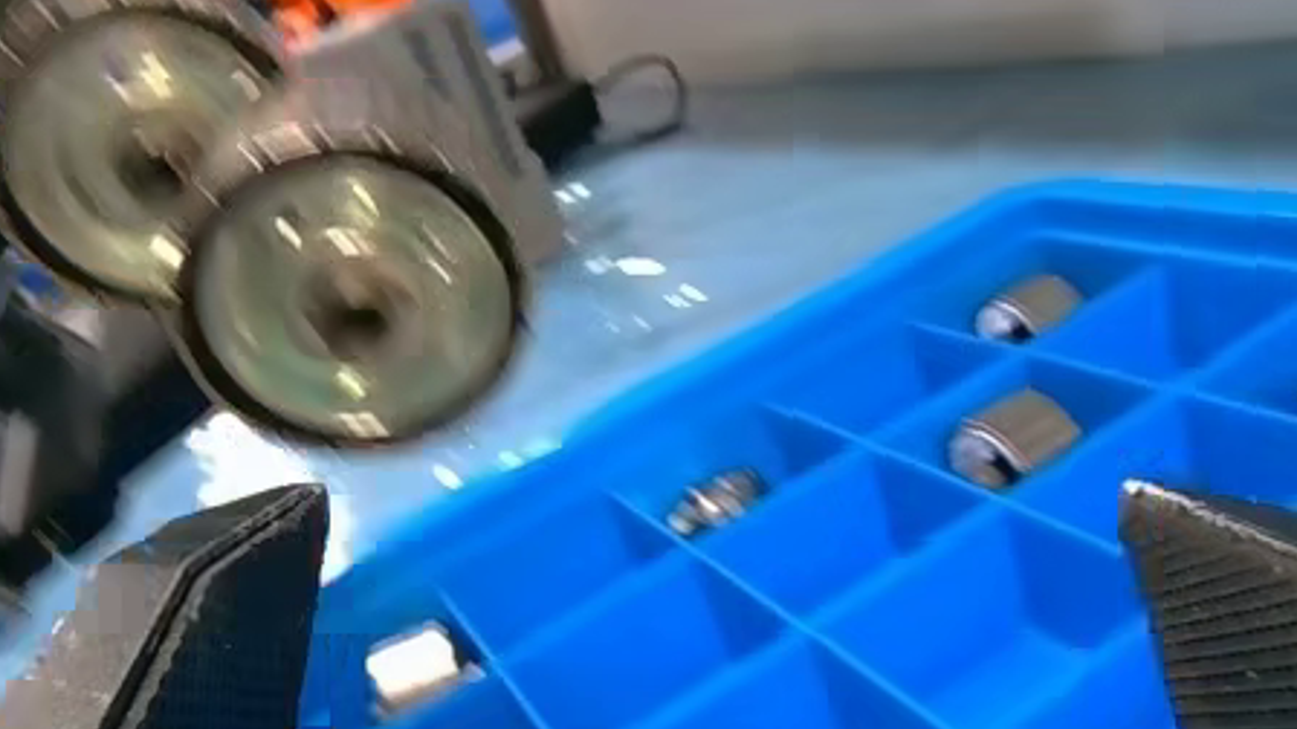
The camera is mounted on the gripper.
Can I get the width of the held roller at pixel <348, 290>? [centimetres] around 3.3 centimetres
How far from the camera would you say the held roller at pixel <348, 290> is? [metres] around 0.117 metres
